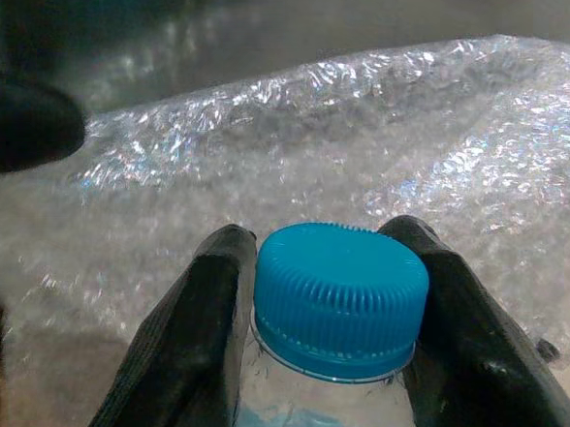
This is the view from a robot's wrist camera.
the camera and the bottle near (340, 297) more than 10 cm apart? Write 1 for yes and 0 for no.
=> 0
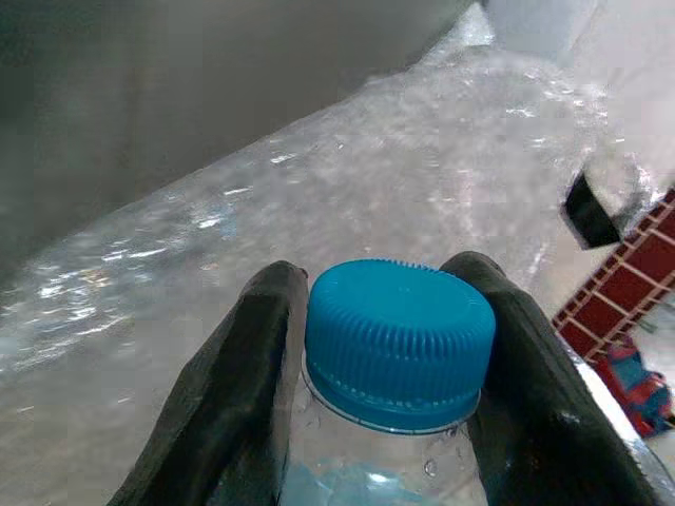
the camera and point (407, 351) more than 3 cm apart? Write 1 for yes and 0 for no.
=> 1
